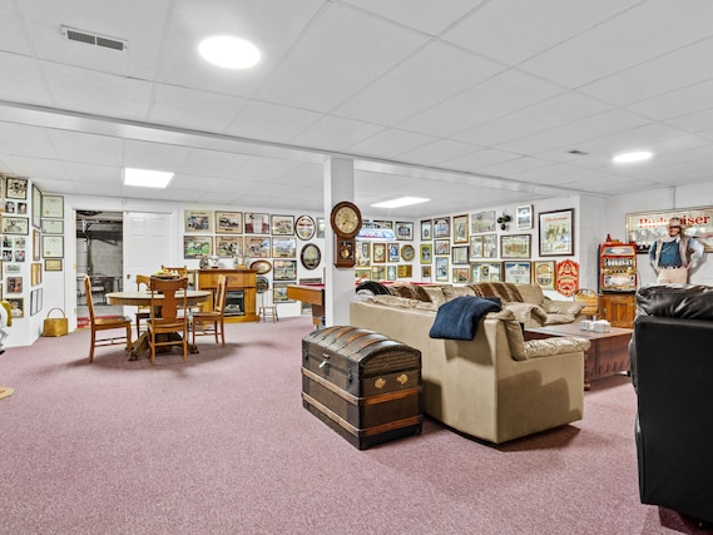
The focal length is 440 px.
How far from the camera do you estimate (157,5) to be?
2.16 m

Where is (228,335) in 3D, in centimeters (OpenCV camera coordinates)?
(-215, 114, 724)

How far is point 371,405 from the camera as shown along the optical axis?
9.44 feet

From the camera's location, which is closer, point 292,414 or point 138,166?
point 292,414

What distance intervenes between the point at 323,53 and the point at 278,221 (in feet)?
24.1

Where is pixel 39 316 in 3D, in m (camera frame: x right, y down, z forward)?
(-5.21, 0.80, 6.96)

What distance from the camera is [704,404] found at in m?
1.91

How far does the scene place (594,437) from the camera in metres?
3.07

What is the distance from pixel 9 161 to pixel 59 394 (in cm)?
322

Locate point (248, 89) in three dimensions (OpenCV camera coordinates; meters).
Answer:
(-0.81, -1.33, 3.24)

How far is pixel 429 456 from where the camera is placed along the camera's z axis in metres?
2.74

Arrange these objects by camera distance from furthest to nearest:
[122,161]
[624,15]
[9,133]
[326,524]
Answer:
[122,161], [9,133], [624,15], [326,524]

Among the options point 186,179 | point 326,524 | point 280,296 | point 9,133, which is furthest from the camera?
point 280,296

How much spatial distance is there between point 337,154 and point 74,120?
2.62m

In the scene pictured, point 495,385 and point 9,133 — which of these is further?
point 9,133

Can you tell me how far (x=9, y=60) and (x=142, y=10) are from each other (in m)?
1.20

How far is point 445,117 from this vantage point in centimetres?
394

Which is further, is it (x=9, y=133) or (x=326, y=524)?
(x=9, y=133)

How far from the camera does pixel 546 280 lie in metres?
8.69

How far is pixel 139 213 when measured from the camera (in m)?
8.48

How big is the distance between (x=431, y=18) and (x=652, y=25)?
48.4 inches

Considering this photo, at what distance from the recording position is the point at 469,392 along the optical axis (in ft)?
9.78

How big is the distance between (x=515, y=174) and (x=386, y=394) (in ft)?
15.4
